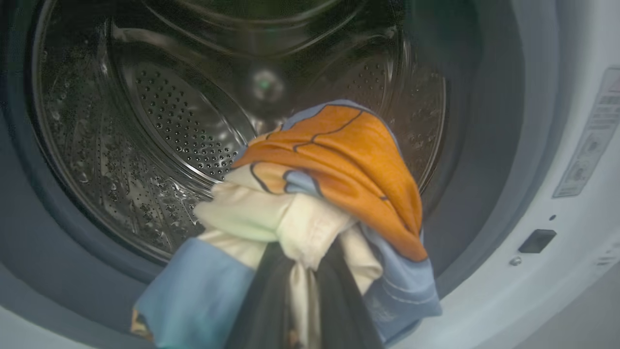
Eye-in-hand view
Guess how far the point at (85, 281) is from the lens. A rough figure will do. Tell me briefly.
Estimated at 15 cm.

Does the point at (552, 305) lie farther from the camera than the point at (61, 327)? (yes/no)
yes

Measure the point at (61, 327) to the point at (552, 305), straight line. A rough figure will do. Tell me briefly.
It comes to 33 cm.

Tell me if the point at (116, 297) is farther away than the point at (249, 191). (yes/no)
yes

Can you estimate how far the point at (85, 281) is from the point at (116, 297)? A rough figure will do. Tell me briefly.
About 3 cm apart.

